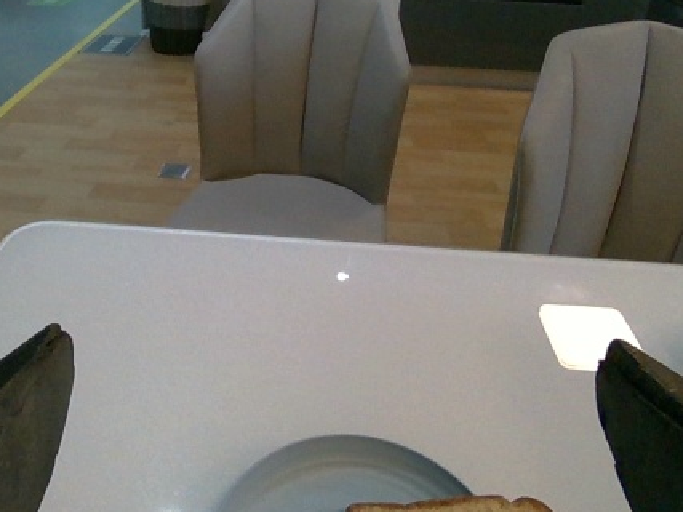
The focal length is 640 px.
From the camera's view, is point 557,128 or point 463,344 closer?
point 463,344

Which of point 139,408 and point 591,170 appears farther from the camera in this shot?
point 591,170

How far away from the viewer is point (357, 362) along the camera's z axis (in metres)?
0.62

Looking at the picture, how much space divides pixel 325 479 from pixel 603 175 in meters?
0.87

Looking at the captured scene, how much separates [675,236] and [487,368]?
79.8 centimetres

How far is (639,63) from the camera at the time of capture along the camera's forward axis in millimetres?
1102

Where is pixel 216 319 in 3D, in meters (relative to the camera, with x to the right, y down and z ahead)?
(-0.130, 0.065, 0.658)

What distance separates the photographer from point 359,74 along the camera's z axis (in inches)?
49.88

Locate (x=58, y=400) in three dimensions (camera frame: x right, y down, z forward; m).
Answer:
(-0.041, 0.021, 0.091)

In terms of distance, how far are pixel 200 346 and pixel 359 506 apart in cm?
24.0

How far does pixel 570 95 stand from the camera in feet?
3.56

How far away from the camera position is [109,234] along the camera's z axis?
2.519 ft

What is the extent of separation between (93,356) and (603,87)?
92.0 centimetres

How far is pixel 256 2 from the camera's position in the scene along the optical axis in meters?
1.20

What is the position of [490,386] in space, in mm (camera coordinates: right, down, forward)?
(135, 119, 610)

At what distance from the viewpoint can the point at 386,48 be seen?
1.20 m

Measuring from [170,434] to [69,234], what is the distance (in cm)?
35.3

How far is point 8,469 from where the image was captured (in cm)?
7.8

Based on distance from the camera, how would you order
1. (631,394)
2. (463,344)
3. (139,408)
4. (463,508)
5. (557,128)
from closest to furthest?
(631,394) < (463,508) < (139,408) < (463,344) < (557,128)

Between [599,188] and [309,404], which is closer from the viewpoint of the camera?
[309,404]

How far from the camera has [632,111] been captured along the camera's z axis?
3.692 ft

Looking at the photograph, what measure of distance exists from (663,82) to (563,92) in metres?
0.18

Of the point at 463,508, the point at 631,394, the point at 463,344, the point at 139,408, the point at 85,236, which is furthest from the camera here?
the point at 85,236
